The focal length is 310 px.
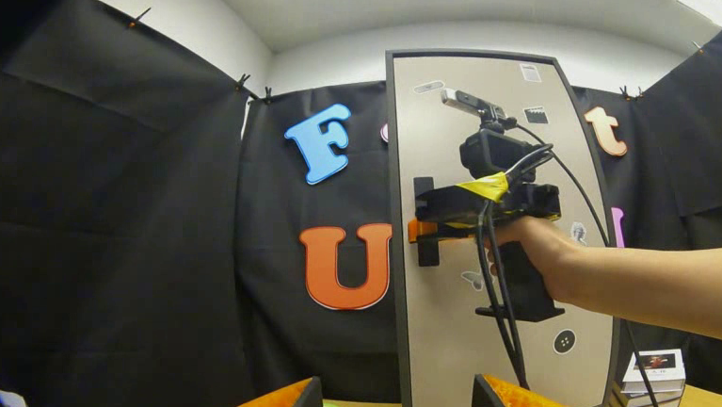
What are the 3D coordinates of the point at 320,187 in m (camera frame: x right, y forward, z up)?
(-0.131, 0.965, 0.058)

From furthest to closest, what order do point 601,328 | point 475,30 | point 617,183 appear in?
point 475,30, point 617,183, point 601,328

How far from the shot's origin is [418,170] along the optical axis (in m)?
0.451

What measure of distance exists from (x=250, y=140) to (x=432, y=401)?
1.047m

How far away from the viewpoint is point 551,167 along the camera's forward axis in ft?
1.362

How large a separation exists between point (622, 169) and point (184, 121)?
57.97 inches

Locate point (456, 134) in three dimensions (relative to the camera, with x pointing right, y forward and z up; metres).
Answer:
(0.148, 0.458, 0.130)

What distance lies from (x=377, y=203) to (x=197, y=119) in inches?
27.14

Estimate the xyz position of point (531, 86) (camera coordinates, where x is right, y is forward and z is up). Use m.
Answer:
(0.301, 0.460, 0.263)

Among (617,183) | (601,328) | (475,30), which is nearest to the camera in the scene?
(601,328)

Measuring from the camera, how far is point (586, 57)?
1118 millimetres

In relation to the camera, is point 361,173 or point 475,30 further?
point 475,30

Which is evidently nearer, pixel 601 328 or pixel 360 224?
pixel 601 328

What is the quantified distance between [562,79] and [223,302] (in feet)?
3.564

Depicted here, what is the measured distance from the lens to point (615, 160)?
76.8 centimetres

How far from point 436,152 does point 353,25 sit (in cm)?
163.9

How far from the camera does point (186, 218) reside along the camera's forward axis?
31.41 inches

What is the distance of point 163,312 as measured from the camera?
65.7 centimetres

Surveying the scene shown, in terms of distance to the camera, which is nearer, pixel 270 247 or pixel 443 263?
pixel 443 263

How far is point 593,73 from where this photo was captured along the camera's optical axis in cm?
108.2

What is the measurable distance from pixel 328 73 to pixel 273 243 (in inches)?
44.46

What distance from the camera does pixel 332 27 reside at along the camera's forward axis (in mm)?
1598

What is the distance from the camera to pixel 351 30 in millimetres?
1615
